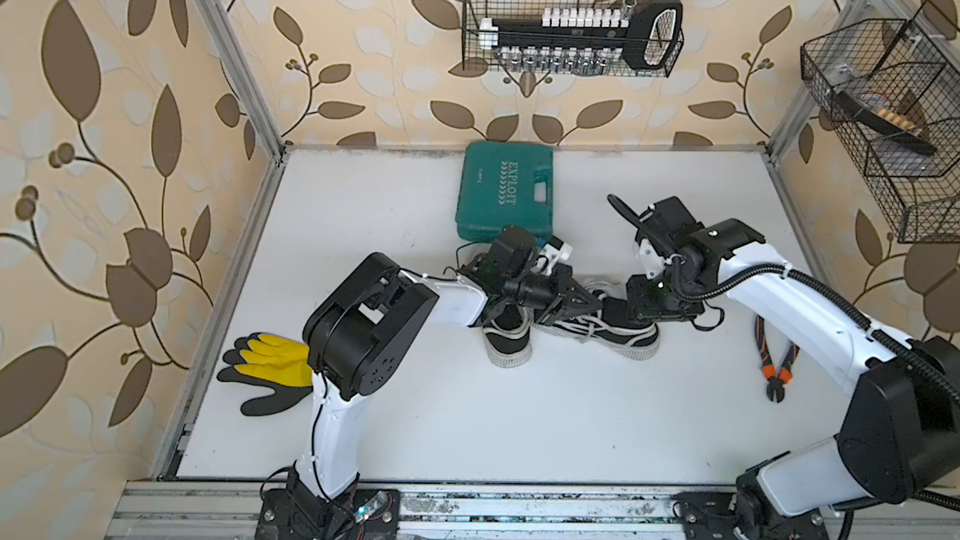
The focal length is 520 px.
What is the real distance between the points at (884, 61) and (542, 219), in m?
0.64
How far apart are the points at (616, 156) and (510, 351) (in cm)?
56.6
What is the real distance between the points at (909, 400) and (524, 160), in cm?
79.9
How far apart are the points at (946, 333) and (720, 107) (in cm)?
58.5
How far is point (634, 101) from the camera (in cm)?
116.9
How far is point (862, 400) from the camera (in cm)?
44.3
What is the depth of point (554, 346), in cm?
92.1
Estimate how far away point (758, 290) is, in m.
0.55
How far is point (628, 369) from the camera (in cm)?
89.9
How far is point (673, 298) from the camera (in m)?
0.72
